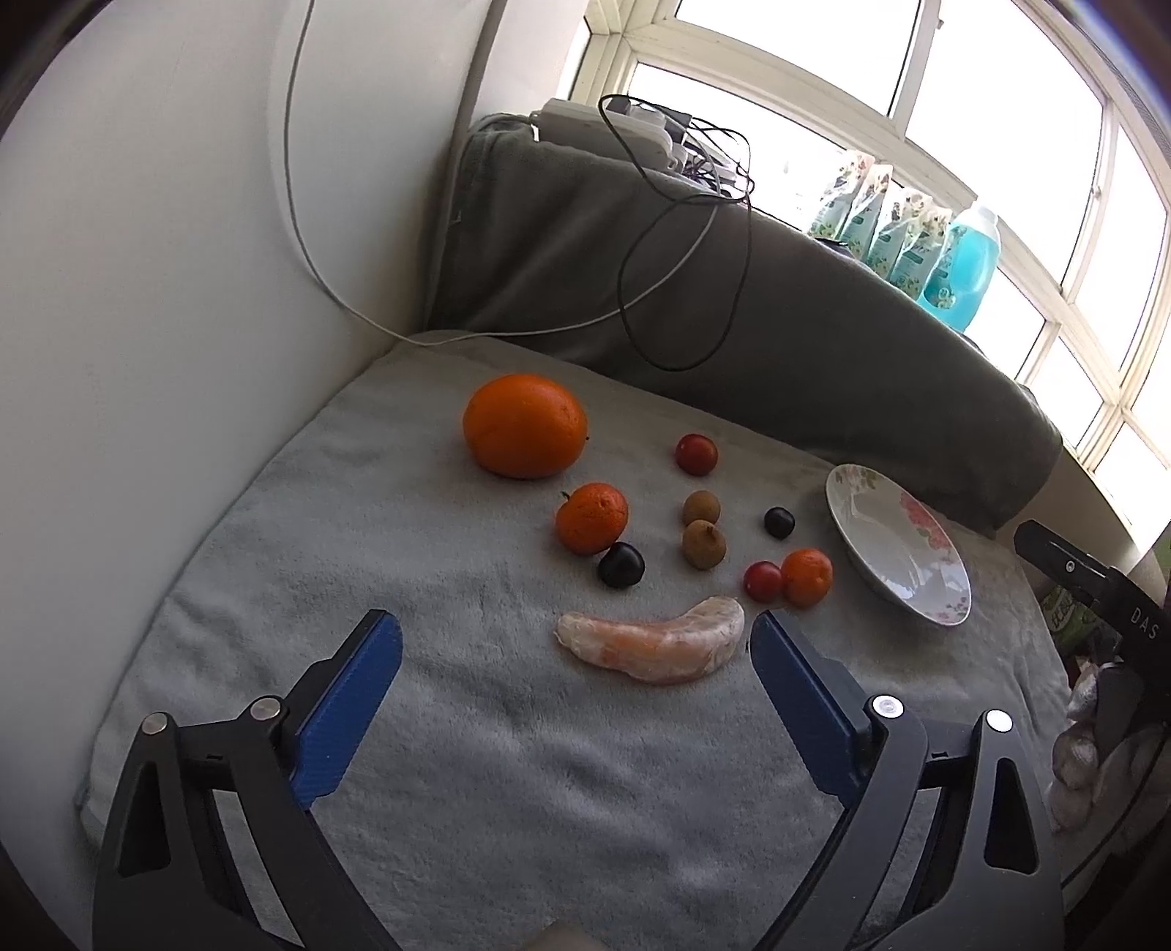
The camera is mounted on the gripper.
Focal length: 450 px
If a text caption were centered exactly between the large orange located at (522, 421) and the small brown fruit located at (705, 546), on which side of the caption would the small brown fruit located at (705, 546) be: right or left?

Right.

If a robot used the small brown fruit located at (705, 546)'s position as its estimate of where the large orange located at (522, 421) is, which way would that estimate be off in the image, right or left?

Right.

